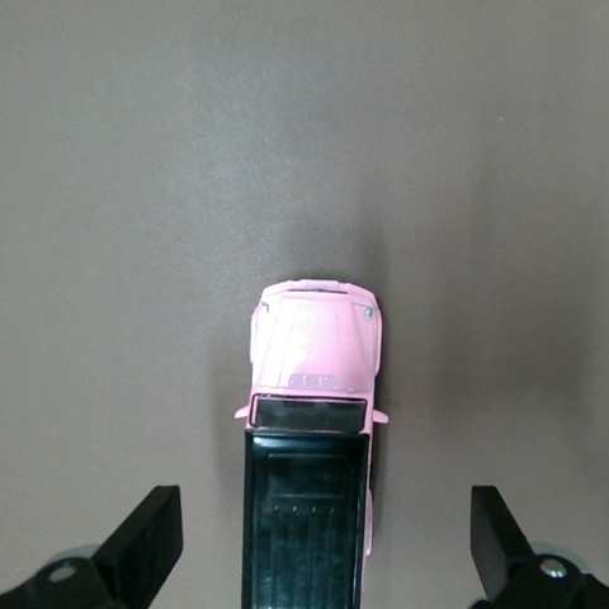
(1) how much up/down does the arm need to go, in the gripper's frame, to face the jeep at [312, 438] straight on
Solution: 0.019 meters up in the tool frame.
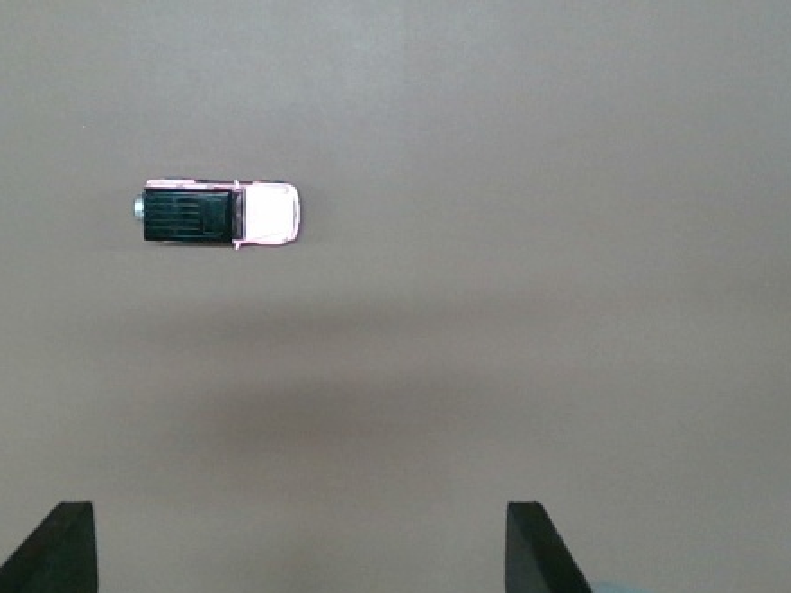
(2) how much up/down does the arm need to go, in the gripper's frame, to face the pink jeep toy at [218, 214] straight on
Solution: 0.058 meters up in the tool frame.
